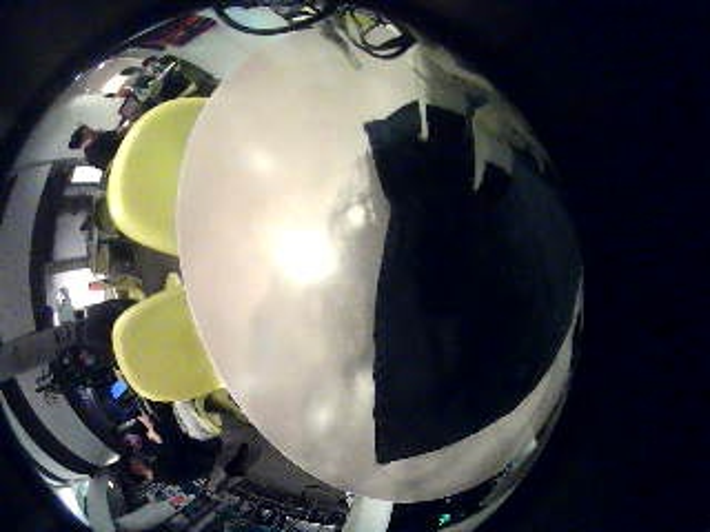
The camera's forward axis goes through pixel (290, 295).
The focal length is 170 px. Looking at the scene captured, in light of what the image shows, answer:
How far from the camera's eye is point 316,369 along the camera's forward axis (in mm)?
125

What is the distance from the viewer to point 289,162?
10.7cm

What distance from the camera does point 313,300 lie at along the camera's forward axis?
0.117 metres

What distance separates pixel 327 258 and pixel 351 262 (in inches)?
0.65

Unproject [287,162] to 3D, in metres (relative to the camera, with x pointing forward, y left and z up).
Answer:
(0.108, 0.001, 0.103)

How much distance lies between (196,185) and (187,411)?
1.376m

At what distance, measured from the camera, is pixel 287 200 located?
0.372 feet

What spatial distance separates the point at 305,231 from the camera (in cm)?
11.2

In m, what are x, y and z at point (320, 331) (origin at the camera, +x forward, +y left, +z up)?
(0.119, -0.023, -0.027)

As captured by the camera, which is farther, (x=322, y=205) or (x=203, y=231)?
(x=203, y=231)

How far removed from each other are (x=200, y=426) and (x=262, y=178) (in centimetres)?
141.4

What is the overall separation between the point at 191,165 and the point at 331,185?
18.5 cm

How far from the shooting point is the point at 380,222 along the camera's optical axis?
90mm

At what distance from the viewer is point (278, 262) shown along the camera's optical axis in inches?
4.90

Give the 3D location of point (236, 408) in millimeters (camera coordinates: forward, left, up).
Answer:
(1220, 453, -985)

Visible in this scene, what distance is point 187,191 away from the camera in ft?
0.531

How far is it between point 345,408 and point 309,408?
0.109 feet

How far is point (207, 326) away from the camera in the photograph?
174mm

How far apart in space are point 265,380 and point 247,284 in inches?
3.68

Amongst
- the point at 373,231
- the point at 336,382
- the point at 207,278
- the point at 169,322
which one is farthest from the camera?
the point at 169,322

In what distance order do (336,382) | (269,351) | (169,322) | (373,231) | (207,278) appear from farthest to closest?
(169,322)
(207,278)
(269,351)
(336,382)
(373,231)

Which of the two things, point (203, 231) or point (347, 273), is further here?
point (203, 231)
